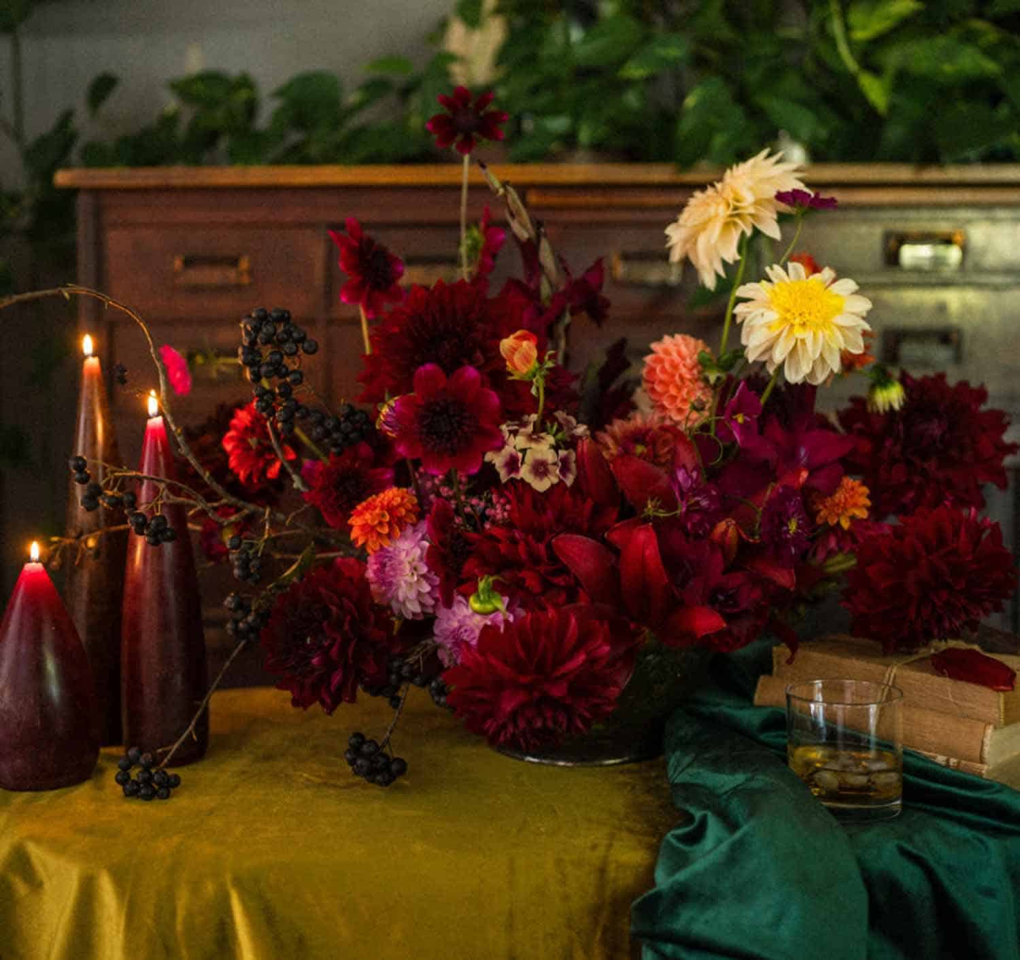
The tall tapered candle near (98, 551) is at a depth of 144.5 cm.
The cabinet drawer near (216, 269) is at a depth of 267.3 cm.
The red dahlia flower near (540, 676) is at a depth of 124.6 cm.
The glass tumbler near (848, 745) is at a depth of 129.3 cm.
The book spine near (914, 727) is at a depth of 138.0 cm.
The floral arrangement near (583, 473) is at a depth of 134.6 cm.
